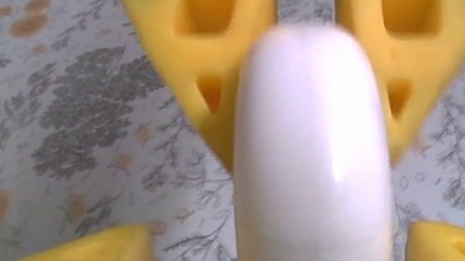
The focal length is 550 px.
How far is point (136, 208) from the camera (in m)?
0.36
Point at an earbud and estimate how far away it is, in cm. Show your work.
Location: (313, 187)
Endpoints: (235, 194), (392, 189)
Size in the image = √((392 − 235)² + (194 − 189)²) = 157 px
True size ≈ 2.0 cm
Distance from the camera = focal length × true size ÷ size in the image = 550 × 2.0 ÷ 157 = 7.0 cm
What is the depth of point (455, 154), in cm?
36.0
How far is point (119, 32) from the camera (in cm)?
53.5
